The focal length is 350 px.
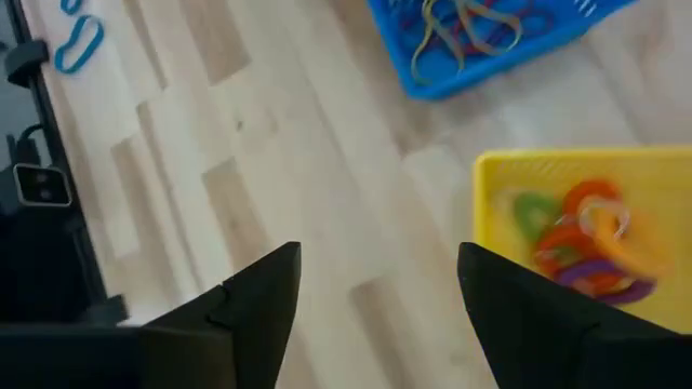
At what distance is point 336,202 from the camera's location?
0.972 ft

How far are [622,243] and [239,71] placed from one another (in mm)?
330

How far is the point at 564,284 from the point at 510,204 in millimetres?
64

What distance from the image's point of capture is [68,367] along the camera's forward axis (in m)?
0.036

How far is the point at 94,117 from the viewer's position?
1.209ft

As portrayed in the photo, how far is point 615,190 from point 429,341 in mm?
167

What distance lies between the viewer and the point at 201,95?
0.338 m

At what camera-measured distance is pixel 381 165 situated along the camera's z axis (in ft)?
0.952

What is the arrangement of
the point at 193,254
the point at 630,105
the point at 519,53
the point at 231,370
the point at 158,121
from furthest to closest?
the point at 158,121
the point at 193,254
the point at 630,105
the point at 519,53
the point at 231,370

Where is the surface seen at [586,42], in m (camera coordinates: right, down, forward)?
(0.180, -0.115, 0.260)

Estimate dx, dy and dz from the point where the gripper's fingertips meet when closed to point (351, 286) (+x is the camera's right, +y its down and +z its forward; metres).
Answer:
(-0.006, 0.056, 0.178)

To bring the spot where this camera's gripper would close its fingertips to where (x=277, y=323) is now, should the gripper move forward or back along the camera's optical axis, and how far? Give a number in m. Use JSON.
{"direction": "back", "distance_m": 0.027}

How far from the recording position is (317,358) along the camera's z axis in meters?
0.288

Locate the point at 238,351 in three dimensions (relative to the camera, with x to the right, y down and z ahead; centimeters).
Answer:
(-1.9, 2.7, 6.1)

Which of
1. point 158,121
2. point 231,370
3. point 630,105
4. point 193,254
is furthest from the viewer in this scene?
point 158,121

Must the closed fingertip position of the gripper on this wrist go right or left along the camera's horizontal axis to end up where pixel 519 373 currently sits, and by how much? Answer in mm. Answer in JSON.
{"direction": "right", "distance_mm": 27}

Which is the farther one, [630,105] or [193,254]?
[193,254]

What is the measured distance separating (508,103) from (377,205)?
12.9 centimetres

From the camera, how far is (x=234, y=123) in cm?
32.7

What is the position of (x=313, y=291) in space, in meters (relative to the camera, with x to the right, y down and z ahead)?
(-0.028, 0.080, 0.294)

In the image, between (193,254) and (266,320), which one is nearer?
(266,320)

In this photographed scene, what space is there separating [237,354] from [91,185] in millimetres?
391

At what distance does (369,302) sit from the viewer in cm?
28.2

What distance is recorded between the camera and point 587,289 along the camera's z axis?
0.743ft

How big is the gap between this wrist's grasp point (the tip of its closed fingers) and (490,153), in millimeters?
139

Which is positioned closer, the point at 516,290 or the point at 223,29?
the point at 516,290

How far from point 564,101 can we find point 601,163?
75 mm
